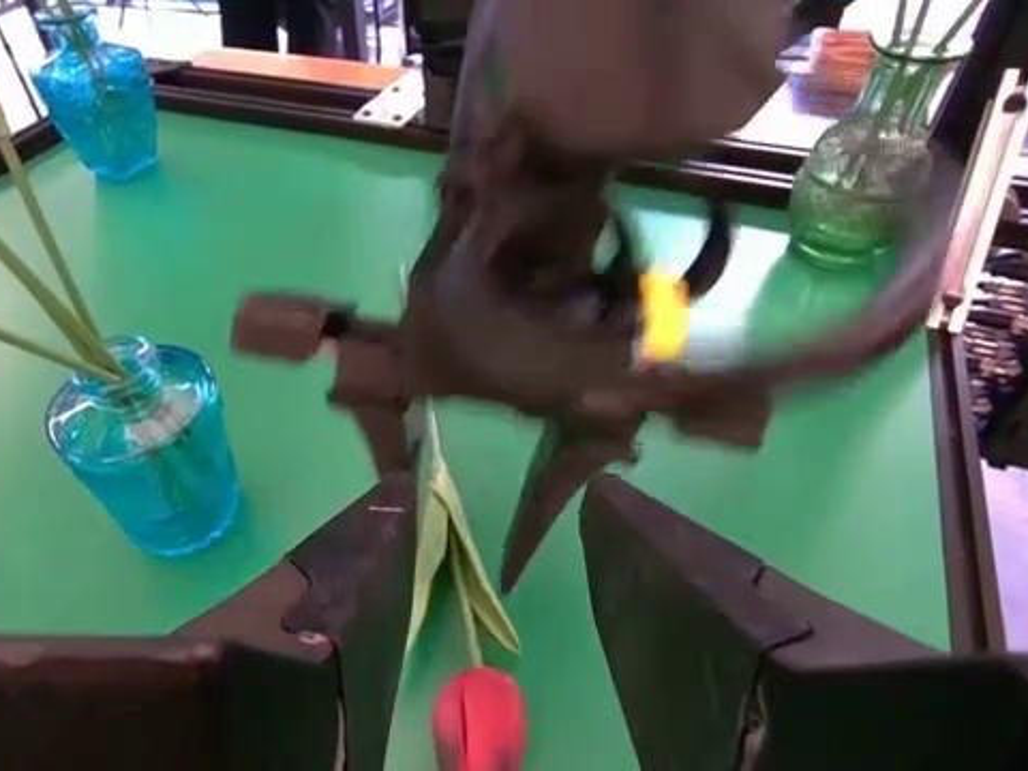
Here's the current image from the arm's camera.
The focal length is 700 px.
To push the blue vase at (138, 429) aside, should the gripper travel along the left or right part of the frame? Left
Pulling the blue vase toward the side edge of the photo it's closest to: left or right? Left
